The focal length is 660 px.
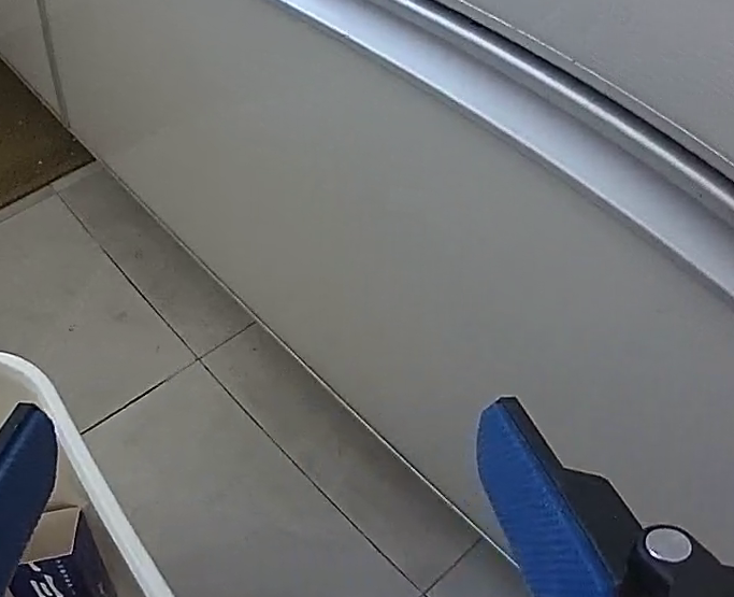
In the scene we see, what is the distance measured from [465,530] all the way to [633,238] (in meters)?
0.37

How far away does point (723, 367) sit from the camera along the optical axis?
0.23 m

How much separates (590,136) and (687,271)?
0.06 metres

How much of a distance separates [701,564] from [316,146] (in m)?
0.30

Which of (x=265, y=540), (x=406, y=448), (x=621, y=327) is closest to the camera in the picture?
(x=621, y=327)

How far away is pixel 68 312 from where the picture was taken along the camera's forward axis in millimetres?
617

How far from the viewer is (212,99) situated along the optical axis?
1.311 ft

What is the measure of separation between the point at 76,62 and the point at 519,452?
22.88 inches

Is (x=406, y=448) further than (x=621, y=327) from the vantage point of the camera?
Yes

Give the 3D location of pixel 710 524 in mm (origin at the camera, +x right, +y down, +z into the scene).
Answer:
(165, 108, 271)

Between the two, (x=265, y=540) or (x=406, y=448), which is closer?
(x=406, y=448)

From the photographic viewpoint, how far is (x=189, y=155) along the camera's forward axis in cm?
46.6

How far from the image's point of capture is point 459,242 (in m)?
0.31

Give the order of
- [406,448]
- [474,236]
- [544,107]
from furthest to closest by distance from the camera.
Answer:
[406,448], [474,236], [544,107]

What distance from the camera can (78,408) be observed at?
556mm

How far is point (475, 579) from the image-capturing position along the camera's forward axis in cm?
51.1

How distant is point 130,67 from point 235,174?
0.450ft

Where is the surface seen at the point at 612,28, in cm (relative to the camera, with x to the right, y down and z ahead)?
(8.4, -8.6, 19.7)

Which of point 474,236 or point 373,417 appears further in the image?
point 373,417

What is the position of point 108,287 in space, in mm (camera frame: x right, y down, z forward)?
(-263, -9, 641)

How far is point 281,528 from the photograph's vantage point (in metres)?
0.52

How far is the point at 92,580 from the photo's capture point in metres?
0.40

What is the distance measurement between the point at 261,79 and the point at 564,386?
22.8 cm
